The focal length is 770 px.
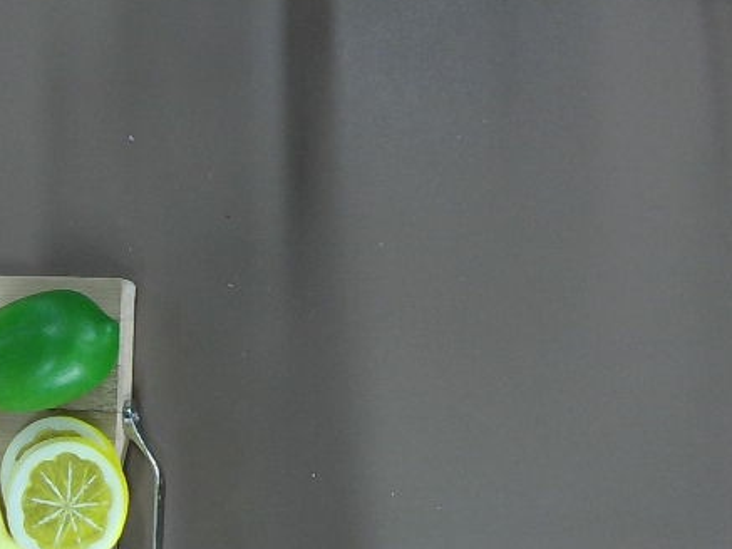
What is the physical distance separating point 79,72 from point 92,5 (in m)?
0.04

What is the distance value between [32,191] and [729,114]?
34.4 cm

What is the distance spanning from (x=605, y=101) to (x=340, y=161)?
12.9cm

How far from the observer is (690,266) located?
0.37 meters

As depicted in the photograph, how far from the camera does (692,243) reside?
0.37 m

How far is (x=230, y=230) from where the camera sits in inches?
15.21

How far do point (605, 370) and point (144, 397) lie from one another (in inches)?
8.82

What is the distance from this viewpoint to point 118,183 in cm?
39.2

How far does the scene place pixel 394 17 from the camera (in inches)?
15.44

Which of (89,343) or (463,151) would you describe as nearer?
(89,343)

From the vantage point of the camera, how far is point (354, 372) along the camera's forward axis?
0.38 meters

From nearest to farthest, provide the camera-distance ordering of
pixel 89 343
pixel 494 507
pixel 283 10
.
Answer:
pixel 89 343 → pixel 494 507 → pixel 283 10

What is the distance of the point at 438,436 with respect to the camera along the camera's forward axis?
370 mm

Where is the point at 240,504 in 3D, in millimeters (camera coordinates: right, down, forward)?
(-62, 113, 372)

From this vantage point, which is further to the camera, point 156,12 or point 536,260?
point 156,12

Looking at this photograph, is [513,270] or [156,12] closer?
[513,270]

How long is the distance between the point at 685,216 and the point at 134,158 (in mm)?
270

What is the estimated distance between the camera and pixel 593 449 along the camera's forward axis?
0.36 m

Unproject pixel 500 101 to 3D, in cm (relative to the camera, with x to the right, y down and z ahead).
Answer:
(6.4, -8.4, 38.4)

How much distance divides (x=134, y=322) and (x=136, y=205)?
6.0cm

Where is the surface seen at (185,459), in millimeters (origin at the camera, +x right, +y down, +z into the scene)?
(-90, 92, 376)

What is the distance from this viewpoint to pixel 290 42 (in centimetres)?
39.4

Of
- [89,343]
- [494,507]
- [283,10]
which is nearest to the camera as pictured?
[89,343]
